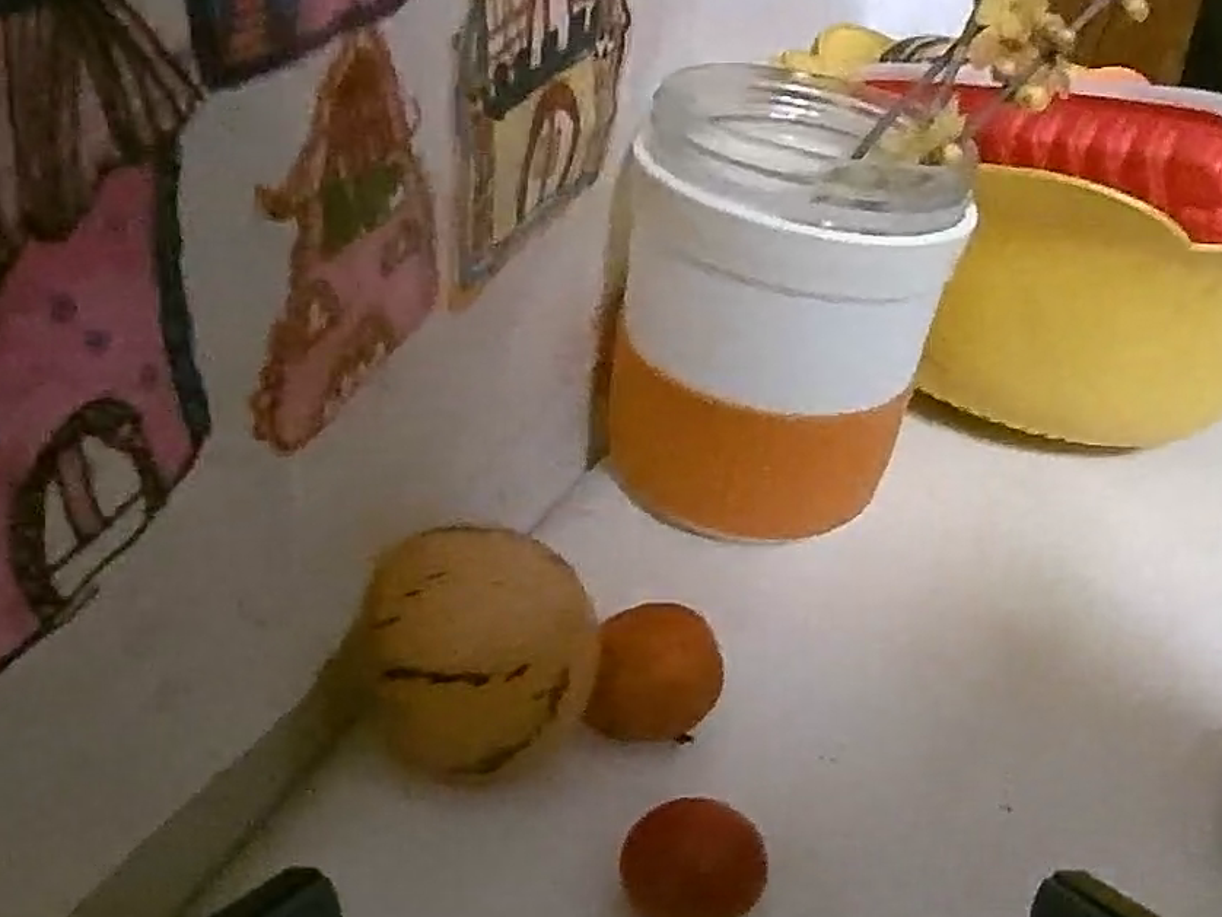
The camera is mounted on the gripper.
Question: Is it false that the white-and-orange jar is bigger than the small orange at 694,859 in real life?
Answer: no

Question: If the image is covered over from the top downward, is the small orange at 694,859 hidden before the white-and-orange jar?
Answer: no

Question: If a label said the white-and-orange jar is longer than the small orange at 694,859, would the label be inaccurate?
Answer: no

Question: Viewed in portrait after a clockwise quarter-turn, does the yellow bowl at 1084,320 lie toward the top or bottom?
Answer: bottom

